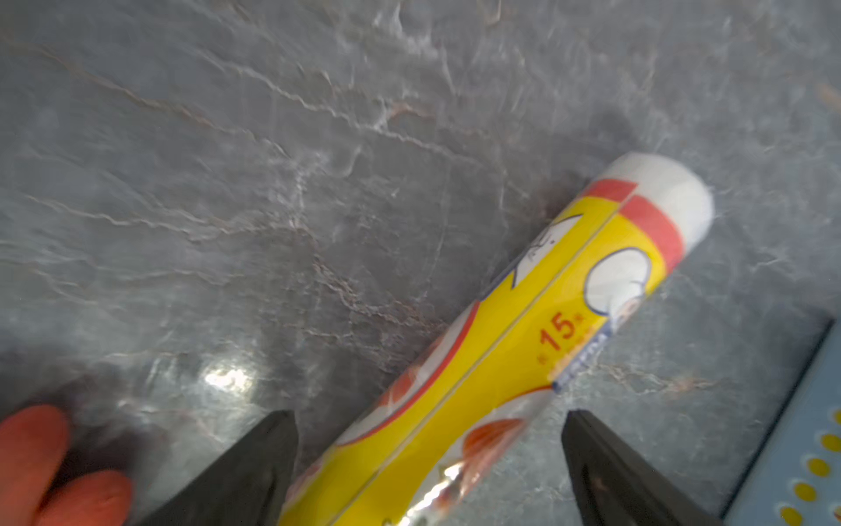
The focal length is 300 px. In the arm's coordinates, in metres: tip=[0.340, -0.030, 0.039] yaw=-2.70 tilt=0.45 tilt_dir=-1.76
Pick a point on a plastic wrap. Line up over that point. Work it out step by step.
Plastic wrap: at (407, 461)
Where the gripper would land: (422, 426)
Offset right in the image ≈ -0.007 m
Offset up in the image ≈ -0.003 m
Image right, in the arm's axes = (cos(yaw), sin(yaw)) = (cos(-2.70), sin(-2.70)) = (-0.904, -0.427)
Image up, in the arm's axes = (-sin(yaw), cos(yaw)) = (0.427, -0.904)
Move = offset right × image right + offset up × image up = -0.007 × (-0.904, -0.427) + (-0.003) × (0.427, -0.904) = (0.005, 0.006) m
New position = tip + move = (0.340, -0.030) + (0.005, 0.006) = (0.345, -0.024) m
Distance to move = √(0.005² + 0.006²) = 0.008 m
Lined up before moving (within 0.02 m)? 0.008 < 0.02, so yes
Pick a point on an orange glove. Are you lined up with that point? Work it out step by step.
Orange glove: at (92, 501)
Where the gripper would land: (422, 426)
Offset right in the image ≈ -0.098 m
Offset up in the image ≈ -0.016 m
Image right, in the arm's axes = (cos(yaw), sin(yaw)) = (cos(-2.70), sin(-2.70)) = (-0.904, -0.427)
Image up, in the arm's axes = (-sin(yaw), cos(yaw)) = (0.427, -0.904)
Move = offset right × image right + offset up × image up = -0.098 × (-0.904, -0.427) + (-0.016) × (0.427, -0.904) = (0.082, 0.056) m
New position = tip + move = (0.340, -0.030) + (0.082, 0.056) = (0.422, 0.026) m
Distance to move = √(0.082² + 0.056²) = 0.099 m
Lined up (within 0.02 m)? 0.099 ≥ 0.02, so no
